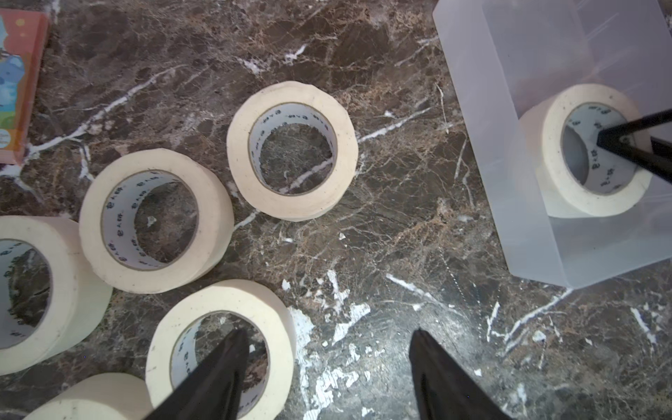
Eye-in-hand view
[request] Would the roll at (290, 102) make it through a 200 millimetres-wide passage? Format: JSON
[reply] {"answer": true}
